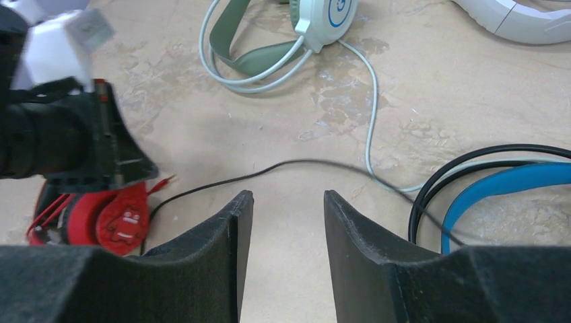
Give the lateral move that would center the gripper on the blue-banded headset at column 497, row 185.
18.8 centimeters right.
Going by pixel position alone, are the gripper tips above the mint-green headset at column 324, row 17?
No.
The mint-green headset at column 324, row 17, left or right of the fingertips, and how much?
4.0 centimeters right.
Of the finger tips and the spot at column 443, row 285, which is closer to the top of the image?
The finger tips.
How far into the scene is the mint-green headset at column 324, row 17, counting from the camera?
Approximately 33.3 centimeters.
